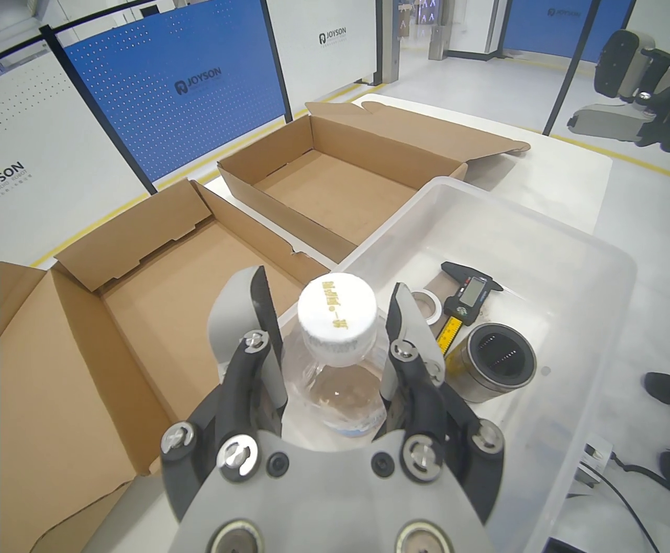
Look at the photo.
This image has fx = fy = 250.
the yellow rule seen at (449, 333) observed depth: 25.8 cm
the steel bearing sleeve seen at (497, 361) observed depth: 21.8 cm
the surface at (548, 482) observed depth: 12.8 cm
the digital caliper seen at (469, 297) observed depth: 27.2 cm
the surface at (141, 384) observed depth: 25.5 cm
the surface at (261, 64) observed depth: 204.8 cm
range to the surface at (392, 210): 38.9 cm
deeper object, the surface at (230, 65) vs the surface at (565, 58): The surface at (565, 58)
